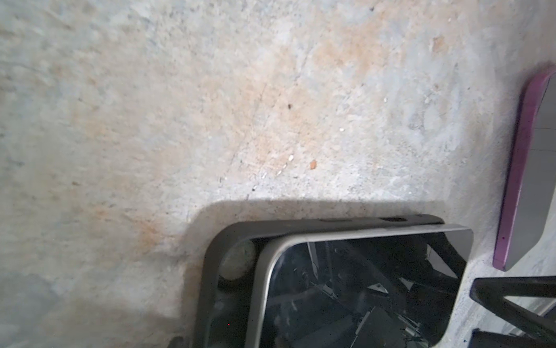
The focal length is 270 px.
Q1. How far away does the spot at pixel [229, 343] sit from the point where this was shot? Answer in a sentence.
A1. The distance from the camera to the spot at pixel [229, 343] comes out to 0.091 m.

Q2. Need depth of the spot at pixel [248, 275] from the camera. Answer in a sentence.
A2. The camera is separated from the spot at pixel [248, 275] by 0.091 m.

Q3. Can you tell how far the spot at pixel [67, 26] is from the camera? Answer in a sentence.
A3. The spot at pixel [67, 26] has a depth from the camera of 0.058 m.

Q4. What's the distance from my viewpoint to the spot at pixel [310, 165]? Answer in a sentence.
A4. The estimated depth of the spot at pixel [310, 165] from the camera is 0.113 m.

